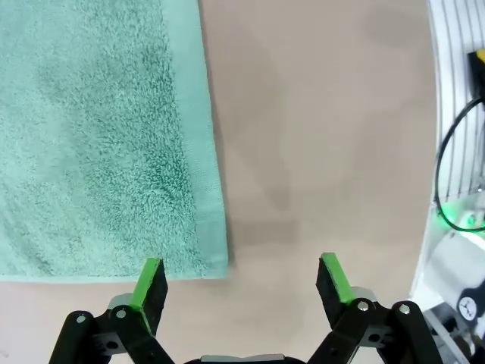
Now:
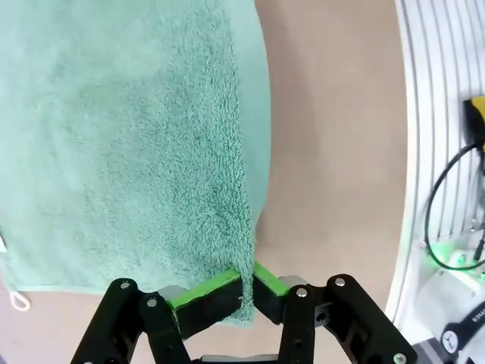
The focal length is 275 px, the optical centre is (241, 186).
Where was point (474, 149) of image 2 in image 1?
[480, 104]
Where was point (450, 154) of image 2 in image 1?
[457, 109]
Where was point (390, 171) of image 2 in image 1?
[422, 121]
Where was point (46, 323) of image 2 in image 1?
[32, 333]
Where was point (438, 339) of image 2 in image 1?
[453, 305]
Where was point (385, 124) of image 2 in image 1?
[415, 66]
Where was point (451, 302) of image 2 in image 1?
[465, 265]
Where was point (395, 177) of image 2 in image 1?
[427, 128]
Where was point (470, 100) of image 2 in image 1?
[475, 52]
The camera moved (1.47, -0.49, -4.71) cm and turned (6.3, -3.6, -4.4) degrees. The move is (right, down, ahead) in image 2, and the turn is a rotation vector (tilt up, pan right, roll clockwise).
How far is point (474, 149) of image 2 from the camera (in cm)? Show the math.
Same point in image 1: (480, 104)
Lens distortion: too large to triangulate
Depth ≈ 32.1 cm
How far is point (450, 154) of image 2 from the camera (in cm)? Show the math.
Same point in image 1: (457, 109)
Lens distortion: too large to triangulate
Depth ≈ 32.5 cm
